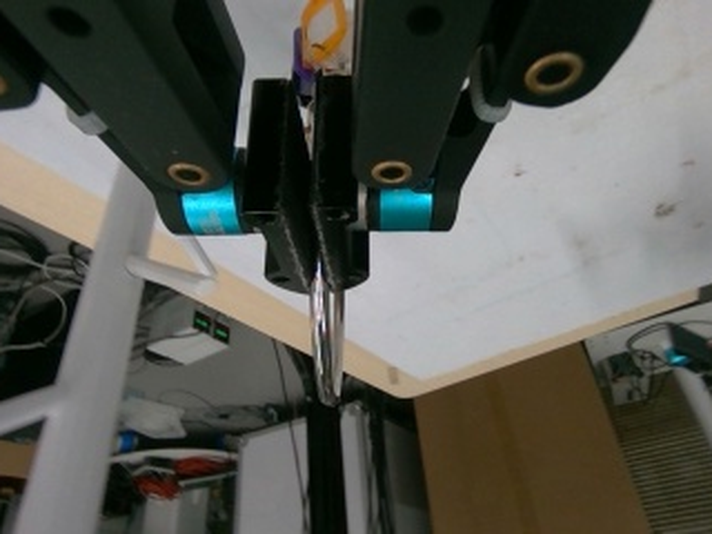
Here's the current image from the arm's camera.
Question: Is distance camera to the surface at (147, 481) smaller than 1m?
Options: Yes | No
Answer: No

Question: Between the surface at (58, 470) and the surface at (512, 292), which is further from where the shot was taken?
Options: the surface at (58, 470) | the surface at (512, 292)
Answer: the surface at (512, 292)

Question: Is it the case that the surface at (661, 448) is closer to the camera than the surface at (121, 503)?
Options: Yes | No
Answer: Yes

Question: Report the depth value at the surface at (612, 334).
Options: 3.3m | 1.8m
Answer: 1.8m

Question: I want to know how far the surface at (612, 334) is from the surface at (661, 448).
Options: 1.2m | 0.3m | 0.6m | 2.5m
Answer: 1.2m

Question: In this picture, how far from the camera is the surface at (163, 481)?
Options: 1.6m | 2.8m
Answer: 2.8m

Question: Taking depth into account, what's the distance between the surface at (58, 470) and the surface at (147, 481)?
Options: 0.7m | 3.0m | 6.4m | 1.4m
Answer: 3.0m

